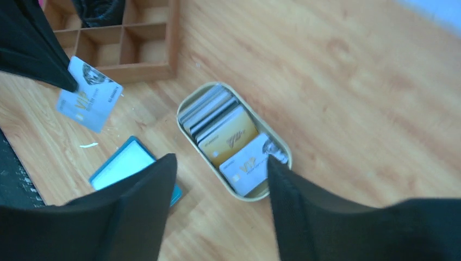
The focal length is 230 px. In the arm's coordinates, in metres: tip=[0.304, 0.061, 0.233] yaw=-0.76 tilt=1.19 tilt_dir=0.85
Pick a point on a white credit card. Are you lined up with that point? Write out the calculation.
White credit card: at (87, 104)
Spot straight below the gripper: (237, 185)
Gap right in the image ≈ -0.158 m
Gap up in the image ≈ 0.078 m
Image right, in the arm's axes = (cos(yaw), sin(yaw)) = (cos(-0.76), sin(-0.76)) = (0.725, -0.689)
Image up, in the arm's axes = (-sin(yaw), cos(yaw)) = (0.689, 0.725)
Move = gap right · image right + gap up · image up = -0.158 · (0.725, -0.689) + 0.078 · (0.689, 0.725) = (-0.061, 0.165) m
Goal = tip + move = (0.304, 0.061) + (-0.061, 0.165) = (0.243, 0.226) m
Distance to move = √((-0.061)² + 0.165²) = 0.176 m
Lined up (within 0.02 m)? 0.176 ≥ 0.02, so no
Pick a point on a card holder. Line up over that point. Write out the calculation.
Card holder: at (260, 192)
Spot straight below the gripper: (237, 185)
Gap right in the image ≈ 0.032 m
Gap up in the image ≈ -0.010 m
Image right, in the arm's axes = (cos(yaw), sin(yaw)) = (cos(-0.76), sin(-0.76)) = (0.725, -0.689)
Image up, in the arm's axes = (-sin(yaw), cos(yaw)) = (0.689, 0.725)
Move = gap right · image right + gap up · image up = 0.032 · (0.725, -0.689) + (-0.010) · (0.689, 0.725) = (0.016, -0.029) m
Goal = tip + move = (0.304, 0.061) + (0.016, -0.029) = (0.320, 0.032) m
Distance to move = √(0.016² + (-0.029)²) = 0.033 m
Lined up to begin with (within 0.02 m)? 0.033 ≥ 0.02, so no
